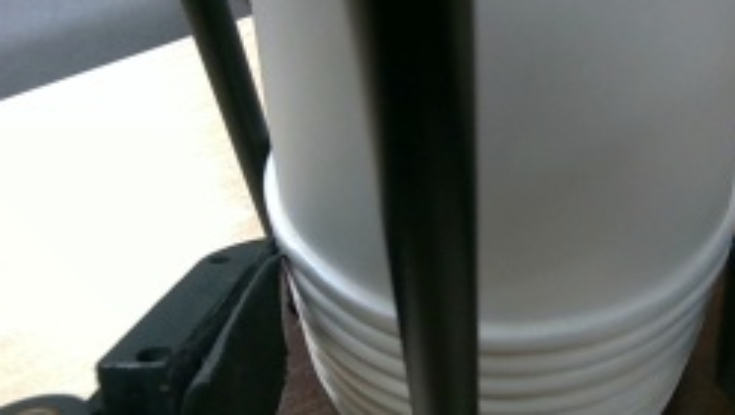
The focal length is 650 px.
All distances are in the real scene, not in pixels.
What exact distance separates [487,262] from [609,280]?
13 mm

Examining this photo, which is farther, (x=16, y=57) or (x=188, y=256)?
(x=16, y=57)

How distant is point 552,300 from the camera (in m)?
0.072

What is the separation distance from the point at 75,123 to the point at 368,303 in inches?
7.50

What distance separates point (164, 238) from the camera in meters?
0.182

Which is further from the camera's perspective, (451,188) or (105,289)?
(105,289)

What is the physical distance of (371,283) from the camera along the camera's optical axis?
71 millimetres

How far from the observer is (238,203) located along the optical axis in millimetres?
188

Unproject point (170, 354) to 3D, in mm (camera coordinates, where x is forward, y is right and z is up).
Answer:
(66, -19, -15)

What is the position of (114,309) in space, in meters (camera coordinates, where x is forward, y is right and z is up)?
(0.165, -0.061, -0.025)

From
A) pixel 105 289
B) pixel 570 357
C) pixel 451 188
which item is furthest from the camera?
pixel 105 289

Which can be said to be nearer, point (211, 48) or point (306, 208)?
point (306, 208)

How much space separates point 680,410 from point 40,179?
0.623 feet

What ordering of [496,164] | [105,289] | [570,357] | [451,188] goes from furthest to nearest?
[105,289]
[570,357]
[496,164]
[451,188]

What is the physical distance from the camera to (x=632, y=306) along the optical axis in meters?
0.066

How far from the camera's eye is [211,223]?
18.3cm

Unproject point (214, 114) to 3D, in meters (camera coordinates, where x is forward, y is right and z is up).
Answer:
(0.224, -0.050, 0.031)

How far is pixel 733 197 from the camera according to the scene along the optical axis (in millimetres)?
72

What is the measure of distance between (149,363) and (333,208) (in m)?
0.023

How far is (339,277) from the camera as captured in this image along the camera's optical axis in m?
0.074

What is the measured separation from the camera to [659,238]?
0.062 m
